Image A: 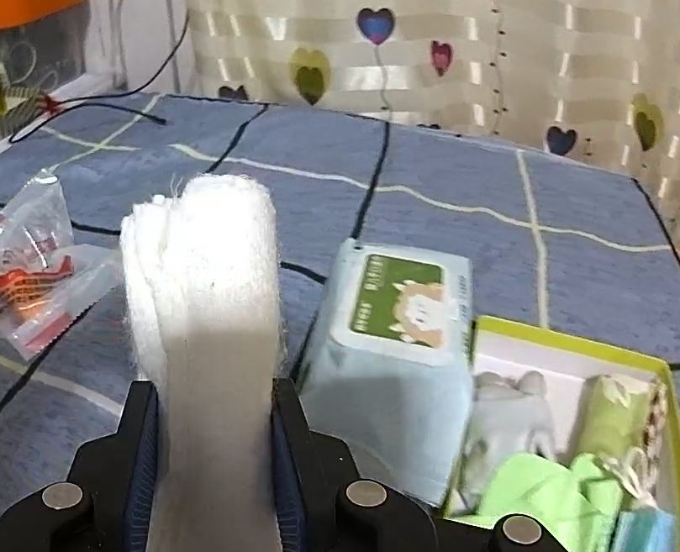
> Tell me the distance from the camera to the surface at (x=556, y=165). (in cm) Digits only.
58.6
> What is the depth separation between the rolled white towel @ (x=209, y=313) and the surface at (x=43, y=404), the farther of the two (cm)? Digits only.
16.2
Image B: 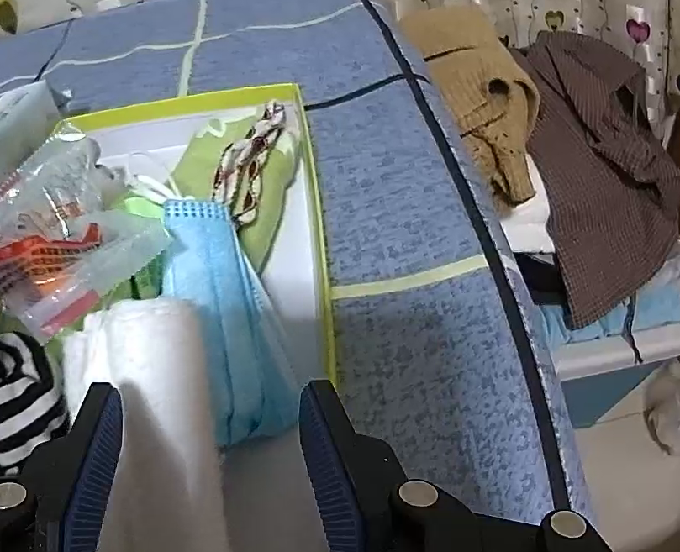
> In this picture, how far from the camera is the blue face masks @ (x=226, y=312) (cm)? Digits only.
16.5
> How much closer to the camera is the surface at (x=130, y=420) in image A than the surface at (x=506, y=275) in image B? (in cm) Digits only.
11.9
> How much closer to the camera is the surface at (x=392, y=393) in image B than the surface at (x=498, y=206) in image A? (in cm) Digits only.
31.2
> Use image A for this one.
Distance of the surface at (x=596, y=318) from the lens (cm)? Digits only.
38.9
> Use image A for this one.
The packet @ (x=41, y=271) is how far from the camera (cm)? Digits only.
16.9
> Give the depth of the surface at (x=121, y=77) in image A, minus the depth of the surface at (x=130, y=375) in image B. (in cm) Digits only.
65.7
